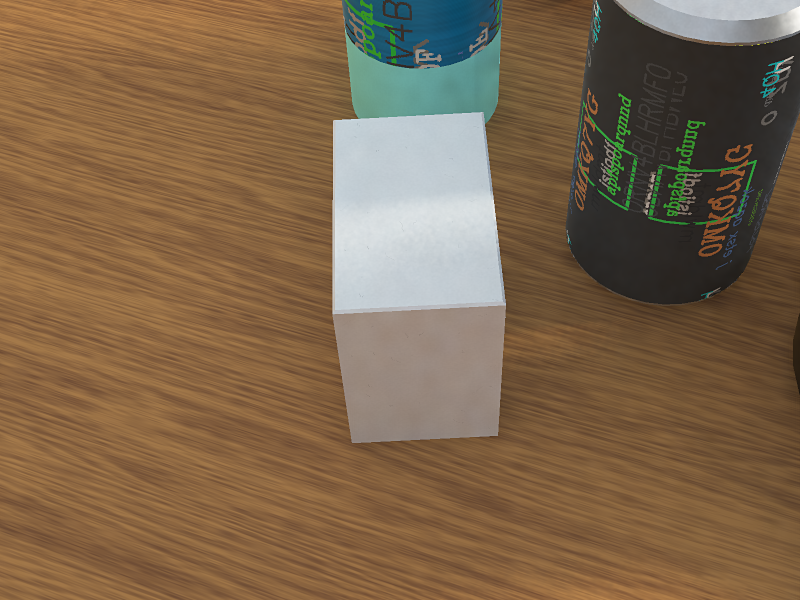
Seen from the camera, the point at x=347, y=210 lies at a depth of 32 cm.
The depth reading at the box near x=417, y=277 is 30 cm.
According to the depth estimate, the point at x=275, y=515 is 34 cm from the camera.
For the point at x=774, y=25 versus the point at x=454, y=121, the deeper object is the point at x=454, y=121.
